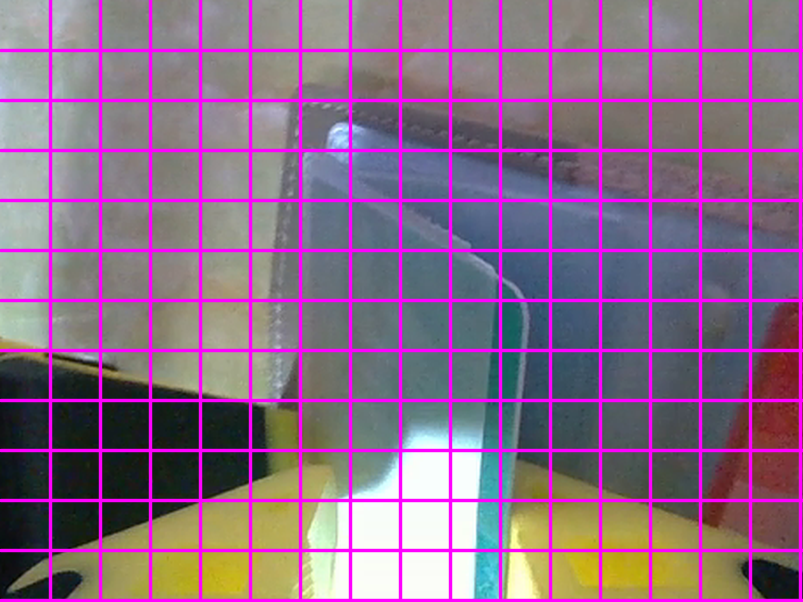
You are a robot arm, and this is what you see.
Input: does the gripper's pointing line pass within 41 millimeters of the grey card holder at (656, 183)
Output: no
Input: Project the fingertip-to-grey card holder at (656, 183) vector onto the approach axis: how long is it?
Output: 15 millimeters
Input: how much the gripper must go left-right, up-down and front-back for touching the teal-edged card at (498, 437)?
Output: 10 millimeters right, then 17 millimeters up, then 8 millimeters back
